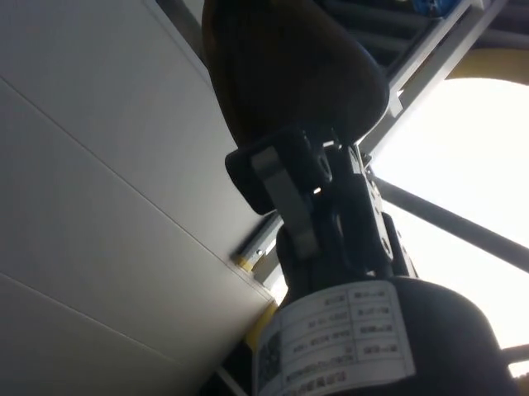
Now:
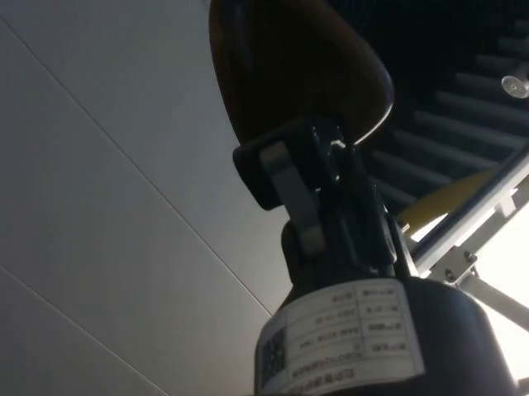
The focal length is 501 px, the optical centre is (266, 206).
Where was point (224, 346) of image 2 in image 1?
[149, 270]
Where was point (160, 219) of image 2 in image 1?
[64, 154]
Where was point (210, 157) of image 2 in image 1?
[106, 84]
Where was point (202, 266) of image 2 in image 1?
[115, 196]
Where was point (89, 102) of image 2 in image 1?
out of view
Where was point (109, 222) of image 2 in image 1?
[9, 163]
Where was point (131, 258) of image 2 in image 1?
[40, 197]
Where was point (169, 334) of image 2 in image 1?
[92, 267]
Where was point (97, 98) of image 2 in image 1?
out of view
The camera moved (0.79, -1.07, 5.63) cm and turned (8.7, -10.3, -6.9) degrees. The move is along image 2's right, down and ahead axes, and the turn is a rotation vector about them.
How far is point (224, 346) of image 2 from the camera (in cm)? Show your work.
Match in image 1: (149, 270)
Lens distortion: small
Corrected for the turn = (149, 270) rotated by (-8.7, 10.3, 6.9) degrees = (228, 337)
Shift in y = 337 - 346 = -9 px, too small to triangulate
Estimated depth: about 161.4 cm
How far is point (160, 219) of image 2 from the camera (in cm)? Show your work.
Match in image 1: (64, 154)
Lens distortion: small
Corrected for the turn = (64, 154) rotated by (-8.7, 10.3, 6.9) degrees = (166, 214)
Shift in x = 166 - 160 = 6 px, too small to triangulate
Estimated depth: about 134.7 cm
